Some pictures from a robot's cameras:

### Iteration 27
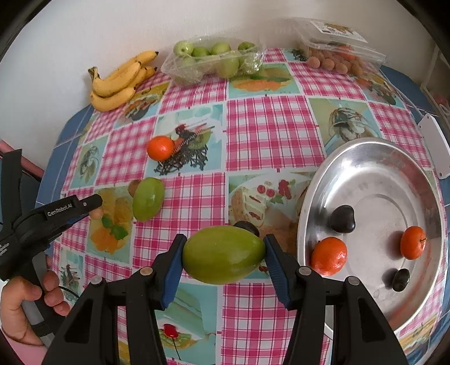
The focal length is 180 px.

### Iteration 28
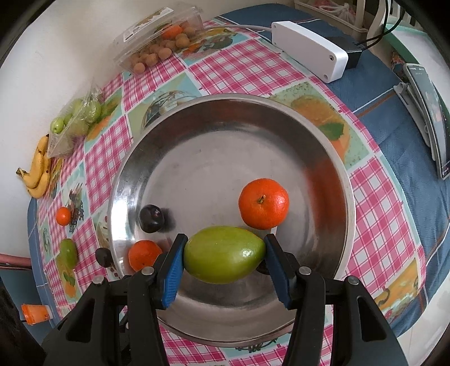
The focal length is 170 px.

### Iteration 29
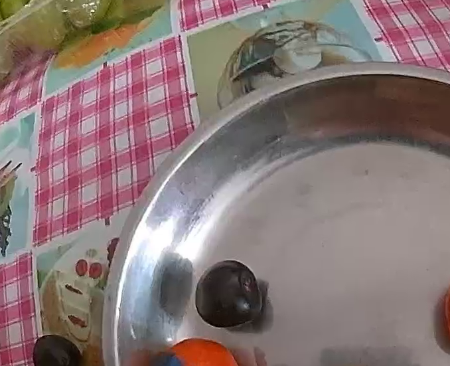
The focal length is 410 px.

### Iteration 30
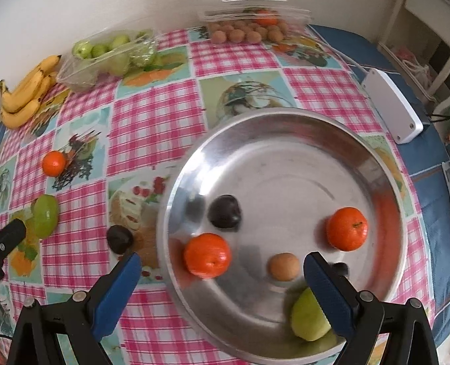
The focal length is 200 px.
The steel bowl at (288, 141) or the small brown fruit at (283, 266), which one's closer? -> The small brown fruit
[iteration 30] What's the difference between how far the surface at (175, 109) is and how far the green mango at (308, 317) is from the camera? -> 115 millimetres
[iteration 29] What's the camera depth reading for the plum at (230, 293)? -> 164 millimetres
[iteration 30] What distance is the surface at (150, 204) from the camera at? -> 191 millimetres
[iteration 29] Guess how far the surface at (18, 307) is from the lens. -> 227 millimetres
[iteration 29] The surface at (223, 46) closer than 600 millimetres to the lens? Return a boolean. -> True
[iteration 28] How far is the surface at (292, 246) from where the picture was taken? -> 137 millimetres
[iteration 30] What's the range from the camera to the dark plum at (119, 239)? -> 162 millimetres
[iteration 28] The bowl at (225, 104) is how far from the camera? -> 150 millimetres
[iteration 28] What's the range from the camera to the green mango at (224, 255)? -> 96 millimetres
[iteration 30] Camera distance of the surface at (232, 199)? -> 169 millimetres
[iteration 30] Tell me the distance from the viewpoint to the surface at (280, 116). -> 188 millimetres
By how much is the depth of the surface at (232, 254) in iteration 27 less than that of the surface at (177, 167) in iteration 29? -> 95 millimetres
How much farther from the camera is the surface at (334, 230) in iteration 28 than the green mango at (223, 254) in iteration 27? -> 22 millimetres
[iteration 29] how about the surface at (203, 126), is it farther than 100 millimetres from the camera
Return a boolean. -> True
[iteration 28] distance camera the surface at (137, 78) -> 255 millimetres
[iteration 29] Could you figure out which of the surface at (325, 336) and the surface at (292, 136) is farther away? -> The surface at (292, 136)
